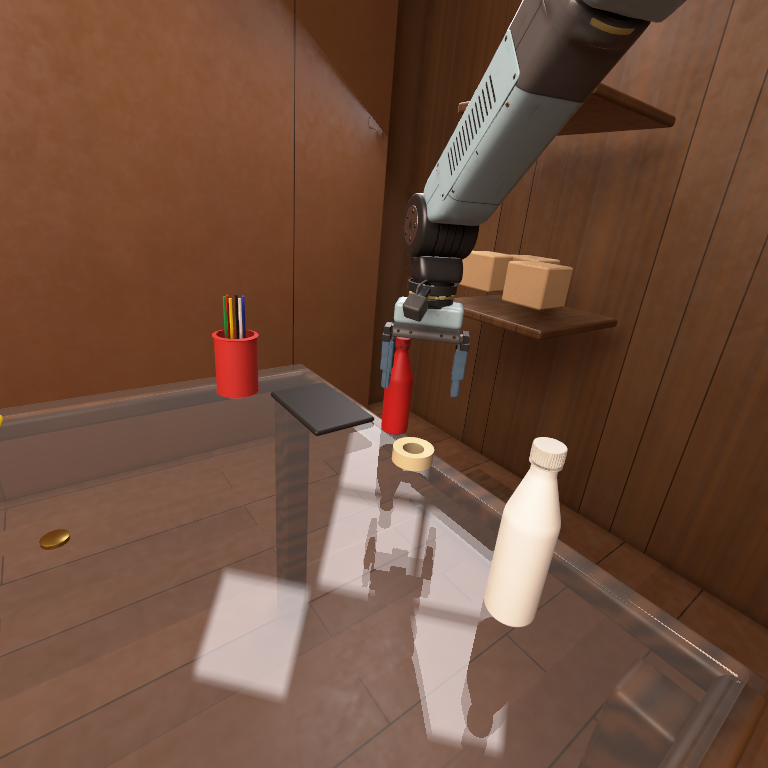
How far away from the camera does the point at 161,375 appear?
186.3 cm

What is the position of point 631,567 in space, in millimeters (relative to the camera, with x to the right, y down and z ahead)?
(923, 685, 1631)

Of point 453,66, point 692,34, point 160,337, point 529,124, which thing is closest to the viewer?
point 529,124

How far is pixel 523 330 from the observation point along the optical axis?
50.25 inches

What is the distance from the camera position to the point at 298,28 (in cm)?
171.8

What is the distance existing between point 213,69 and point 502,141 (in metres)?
1.68

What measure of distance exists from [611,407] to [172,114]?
1969 mm

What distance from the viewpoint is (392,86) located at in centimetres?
213.9

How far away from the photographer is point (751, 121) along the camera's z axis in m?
1.25

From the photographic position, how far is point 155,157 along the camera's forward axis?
5.204 ft

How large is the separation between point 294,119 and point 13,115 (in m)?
0.95

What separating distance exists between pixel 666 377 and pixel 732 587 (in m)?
0.74

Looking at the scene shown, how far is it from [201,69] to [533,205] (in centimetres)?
136.8

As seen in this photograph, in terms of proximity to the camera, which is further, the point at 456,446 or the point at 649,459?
the point at 456,446

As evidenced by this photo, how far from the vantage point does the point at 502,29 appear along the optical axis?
1.82 m

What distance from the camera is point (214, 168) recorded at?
171.2 centimetres

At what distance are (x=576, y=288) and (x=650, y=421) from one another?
578 mm

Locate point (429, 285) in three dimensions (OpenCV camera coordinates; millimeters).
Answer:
(60, -131, 581)

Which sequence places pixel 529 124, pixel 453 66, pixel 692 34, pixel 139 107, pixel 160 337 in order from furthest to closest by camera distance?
pixel 453 66 > pixel 160 337 > pixel 139 107 > pixel 692 34 > pixel 529 124

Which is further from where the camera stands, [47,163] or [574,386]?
[574,386]

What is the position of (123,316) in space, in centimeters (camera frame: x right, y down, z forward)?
(-101.3, -26.3, 170.1)

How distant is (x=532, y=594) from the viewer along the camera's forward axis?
0.43 meters

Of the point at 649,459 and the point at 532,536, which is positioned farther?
the point at 649,459
